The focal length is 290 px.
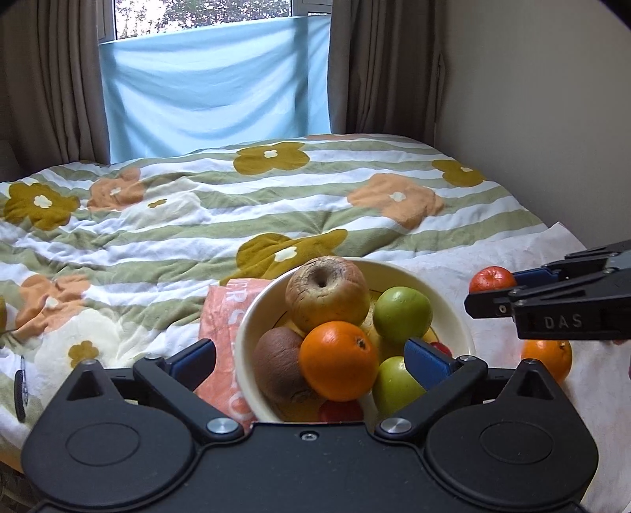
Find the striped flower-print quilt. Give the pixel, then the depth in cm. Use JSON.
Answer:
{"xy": [237, 205], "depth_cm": 78.4}

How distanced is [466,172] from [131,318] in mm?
1146

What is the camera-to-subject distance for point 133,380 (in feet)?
0.280

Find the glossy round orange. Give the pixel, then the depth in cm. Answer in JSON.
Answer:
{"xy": [338, 361], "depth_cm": 17.8}

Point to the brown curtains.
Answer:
[51, 87]

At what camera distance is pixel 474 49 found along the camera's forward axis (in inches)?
33.15

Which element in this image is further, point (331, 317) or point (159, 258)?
point (159, 258)

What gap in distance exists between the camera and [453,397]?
0.236 ft

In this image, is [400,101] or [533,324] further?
[400,101]

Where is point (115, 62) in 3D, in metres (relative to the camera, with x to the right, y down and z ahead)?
(-0.890, -0.975, 0.852)

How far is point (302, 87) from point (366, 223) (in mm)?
1000

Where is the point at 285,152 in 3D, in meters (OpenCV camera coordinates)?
(-0.084, -0.433, 0.980)

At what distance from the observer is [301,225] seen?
0.721 m

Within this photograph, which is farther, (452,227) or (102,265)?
(452,227)

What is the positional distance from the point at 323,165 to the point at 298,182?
0.448 ft

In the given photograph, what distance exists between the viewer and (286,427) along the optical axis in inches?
2.48

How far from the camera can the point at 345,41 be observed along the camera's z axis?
1000mm

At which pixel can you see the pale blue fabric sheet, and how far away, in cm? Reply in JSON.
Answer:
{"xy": [215, 79], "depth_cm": 109.9}

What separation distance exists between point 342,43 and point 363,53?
0.364ft

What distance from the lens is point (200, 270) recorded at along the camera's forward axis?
24.26 inches

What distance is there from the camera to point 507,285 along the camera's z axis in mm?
168
